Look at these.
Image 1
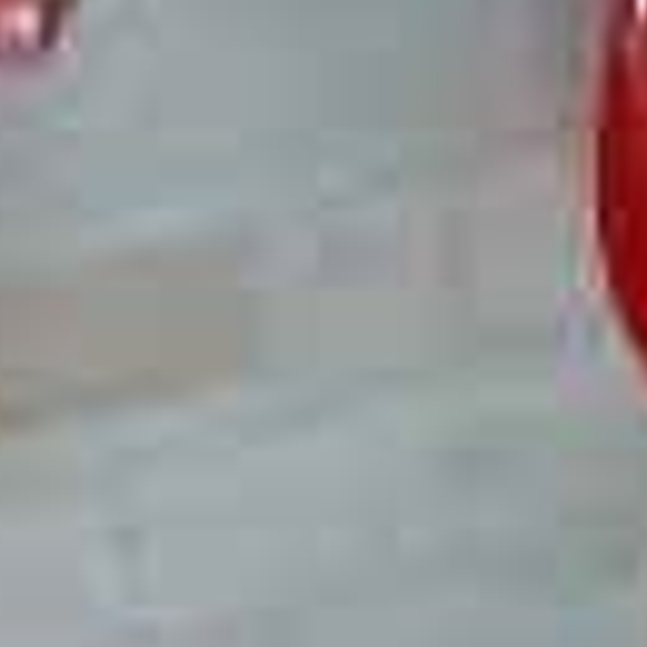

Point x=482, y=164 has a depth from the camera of 0.339 m.
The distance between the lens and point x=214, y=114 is 0.339 m.
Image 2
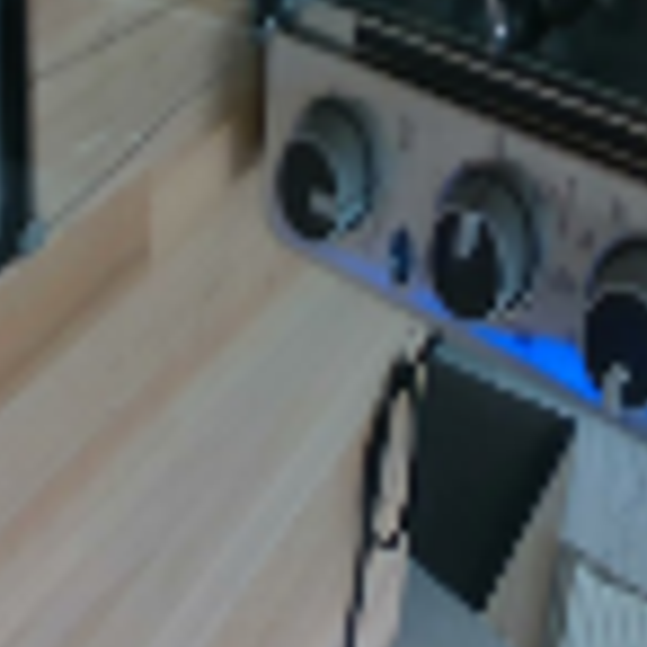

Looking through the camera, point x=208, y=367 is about 0.497 m away.
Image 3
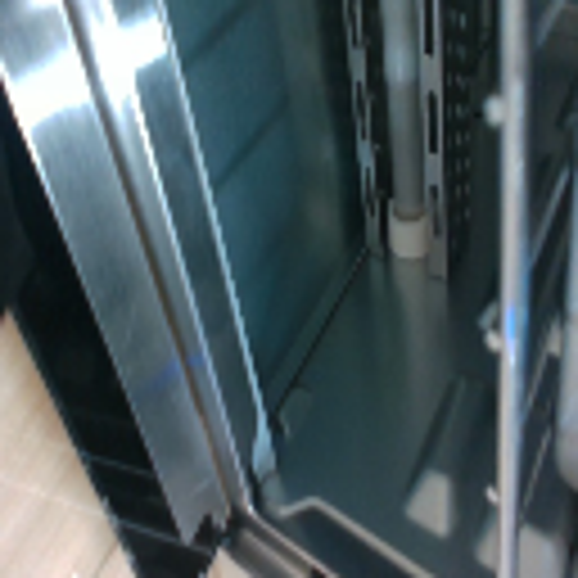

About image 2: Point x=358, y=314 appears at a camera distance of 0.648 m.
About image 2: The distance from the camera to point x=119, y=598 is 0.473 m.
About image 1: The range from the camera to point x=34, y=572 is 0.383 m.
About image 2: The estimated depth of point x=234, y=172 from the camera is 0.479 m.
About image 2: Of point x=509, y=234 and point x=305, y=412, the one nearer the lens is point x=509, y=234.
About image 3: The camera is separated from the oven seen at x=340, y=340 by 0.175 m.
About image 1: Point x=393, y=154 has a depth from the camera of 0.339 m.
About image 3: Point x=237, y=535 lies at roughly 0.153 m from the camera.
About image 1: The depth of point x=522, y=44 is 0.330 m.
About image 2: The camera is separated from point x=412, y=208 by 0.425 m.
